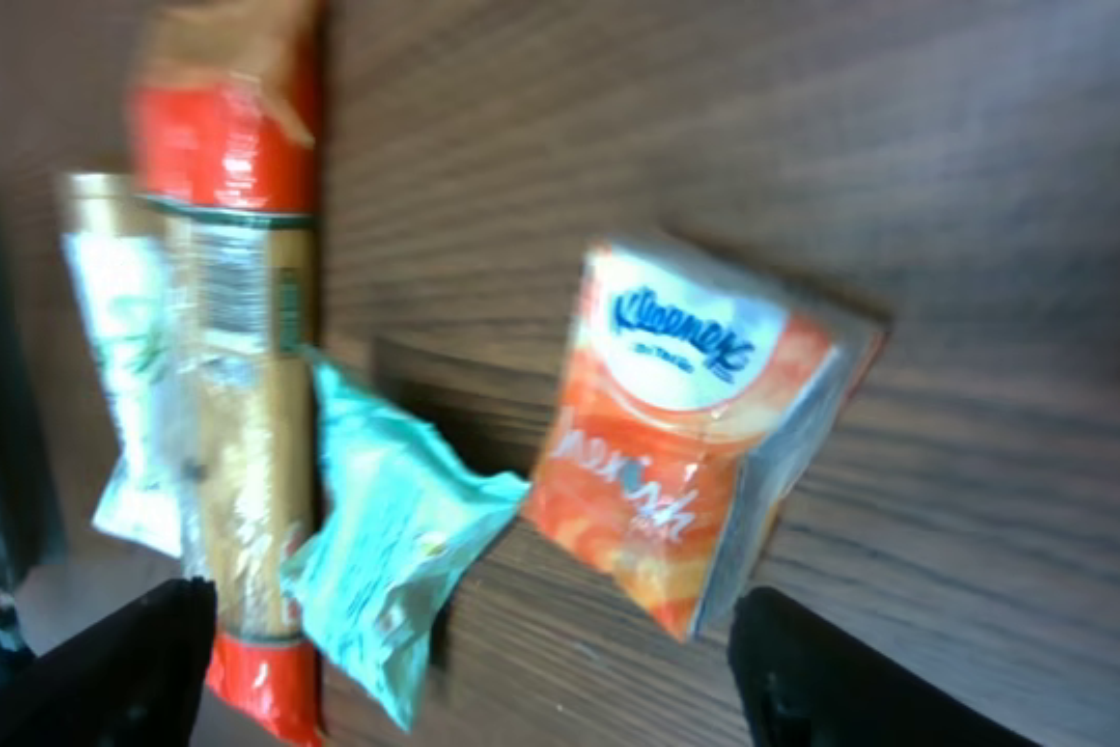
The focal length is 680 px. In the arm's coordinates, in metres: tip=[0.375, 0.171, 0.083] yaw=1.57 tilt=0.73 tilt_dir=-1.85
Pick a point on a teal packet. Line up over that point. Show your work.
Teal packet: pixel (370, 577)
Going straight down, the gripper lands at: (660, 490)
Offset right in the image ≈ -0.094 m
Offset up in the image ≈ -0.058 m
Image right, in the arm's axes = (cos(yaw), sin(yaw)) = (cos(1.57), sin(1.57)) = (0.001, 1.000)
Image up, in the arm's axes = (-sin(yaw), cos(yaw)) = (-1.000, 0.001)
Move = offset right * image right + offset up * image up = -0.094 * (0.001, 1.000) + (-0.058) * (-1.000, 0.001) = (0.058, -0.094) m
Target = tip + move = (0.375, 0.171) + (0.058, -0.094) = (0.433, 0.077) m
Distance to move = sqrt(0.058^2 + (-0.094)^2) = 0.110 m
Already lined up (within 0.02 m)? 0.110 >= 0.02, so no
